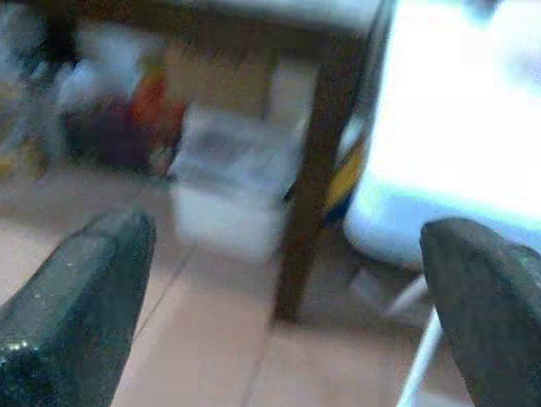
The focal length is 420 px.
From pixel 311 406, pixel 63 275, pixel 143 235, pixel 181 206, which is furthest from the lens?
pixel 181 206

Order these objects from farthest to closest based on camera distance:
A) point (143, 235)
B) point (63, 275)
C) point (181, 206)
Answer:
point (181, 206), point (143, 235), point (63, 275)

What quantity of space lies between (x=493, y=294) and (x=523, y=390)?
16 millimetres

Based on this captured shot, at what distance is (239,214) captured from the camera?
1037mm

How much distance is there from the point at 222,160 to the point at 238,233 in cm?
19.6

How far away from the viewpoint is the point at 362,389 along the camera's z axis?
0.88m

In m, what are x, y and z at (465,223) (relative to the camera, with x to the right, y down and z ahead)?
(0.041, 0.004, 0.087)

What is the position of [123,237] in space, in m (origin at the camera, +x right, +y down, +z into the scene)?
(-0.028, 0.007, 0.079)

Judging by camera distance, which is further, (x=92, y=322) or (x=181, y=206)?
(x=181, y=206)

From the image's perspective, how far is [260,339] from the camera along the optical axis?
3.073 feet

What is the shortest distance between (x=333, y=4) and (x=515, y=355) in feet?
1.90

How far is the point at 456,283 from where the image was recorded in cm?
8.6

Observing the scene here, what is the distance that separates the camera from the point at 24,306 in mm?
60

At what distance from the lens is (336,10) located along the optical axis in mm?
566

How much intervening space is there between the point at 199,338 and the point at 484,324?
912mm

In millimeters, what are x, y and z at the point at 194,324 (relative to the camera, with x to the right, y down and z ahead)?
(-174, 276, 947)

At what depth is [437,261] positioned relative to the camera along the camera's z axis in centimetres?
9.4

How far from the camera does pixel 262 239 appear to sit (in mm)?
1070

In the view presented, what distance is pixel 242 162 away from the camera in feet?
3.37

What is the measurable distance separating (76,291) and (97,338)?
10 mm

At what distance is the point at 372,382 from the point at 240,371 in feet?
0.92

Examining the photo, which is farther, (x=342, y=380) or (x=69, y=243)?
(x=342, y=380)

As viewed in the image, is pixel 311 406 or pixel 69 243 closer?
pixel 69 243
